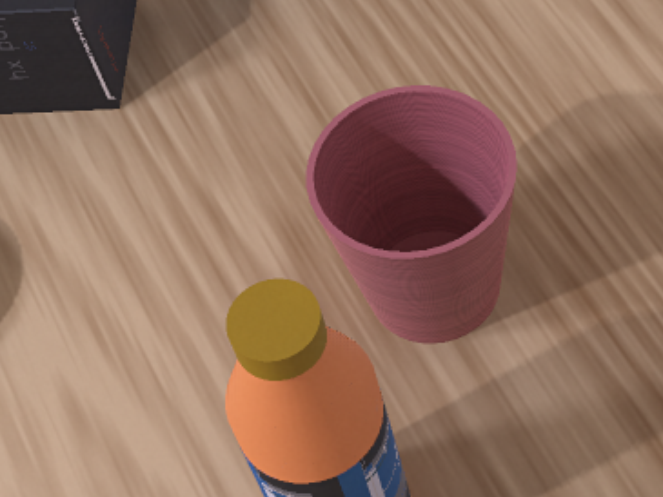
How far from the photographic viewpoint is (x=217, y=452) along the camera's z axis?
66.2 cm

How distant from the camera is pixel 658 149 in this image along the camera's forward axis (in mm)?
709

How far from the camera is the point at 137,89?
77.5 centimetres

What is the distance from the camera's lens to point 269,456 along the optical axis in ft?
1.728

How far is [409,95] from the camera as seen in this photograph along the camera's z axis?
0.637 metres

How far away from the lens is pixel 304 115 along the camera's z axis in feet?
2.465
